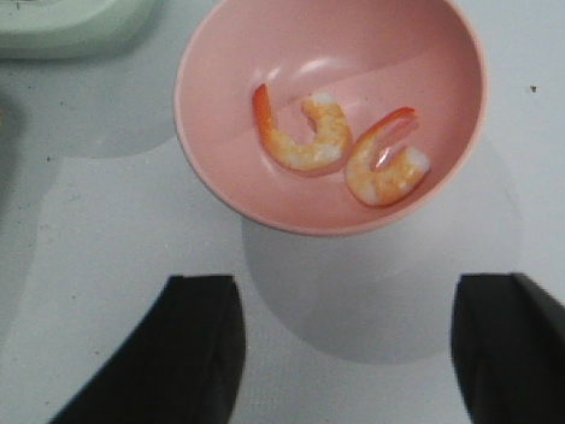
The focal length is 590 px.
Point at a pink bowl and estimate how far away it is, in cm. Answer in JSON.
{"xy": [352, 28], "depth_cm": 30.7}
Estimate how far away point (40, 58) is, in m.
0.314
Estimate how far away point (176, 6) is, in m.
0.351
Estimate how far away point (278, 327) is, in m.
0.277
